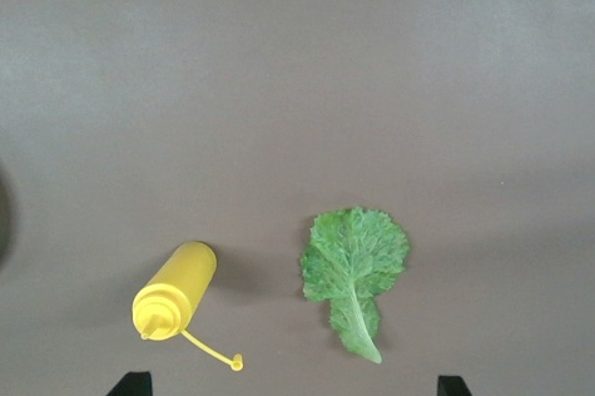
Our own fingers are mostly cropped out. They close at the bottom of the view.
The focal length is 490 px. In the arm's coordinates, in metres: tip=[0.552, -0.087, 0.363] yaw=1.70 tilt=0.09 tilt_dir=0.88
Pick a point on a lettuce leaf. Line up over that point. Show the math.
Lettuce leaf: at (353, 265)
Where the gripper would land: (295, 203)
Error right in the picture ≈ 0.060 m
Error up in the picture ≈ -0.065 m
Picture right, in the arm's axes = (cos(yaw), sin(yaw)) = (cos(1.70), sin(1.70)) = (-0.129, 0.992)
Picture up, in the arm's axes = (-sin(yaw), cos(yaw)) = (-0.992, -0.129)
Move = error right * picture right + error up * picture up = 0.060 * (-0.129, 0.992) + (-0.065) * (-0.992, -0.129) = (0.057, 0.068) m
Goal = tip + move = (0.552, -0.087) + (0.057, 0.068) = (0.609, -0.019) m
Distance to move = sqrt(0.057^2 + 0.068^2) = 0.089 m
Lined up before moving (within 0.02 m)? 0.089 >= 0.02, so no
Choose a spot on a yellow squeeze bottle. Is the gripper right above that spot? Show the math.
Yellow squeeze bottle: at (175, 290)
Where the gripper would land: (295, 203)
Error right in the picture ≈ -0.099 m
Error up in the picture ≈ -0.046 m
Picture right, in the arm's axes = (cos(yaw), sin(yaw)) = (cos(1.70), sin(1.70)) = (-0.129, 0.992)
Picture up, in the arm's axes = (-sin(yaw), cos(yaw)) = (-0.992, -0.129)
Move = error right * picture right + error up * picture up = -0.099 * (-0.129, 0.992) + (-0.046) * (-0.992, -0.129) = (0.058, -0.092) m
Goal = tip + move = (0.552, -0.087) + (0.058, -0.092) = (0.610, -0.179) m
Distance to move = sqrt(0.058^2 + (-0.092)^2) = 0.109 m
Lined up (within 0.02 m)? 0.109 >= 0.02, so no
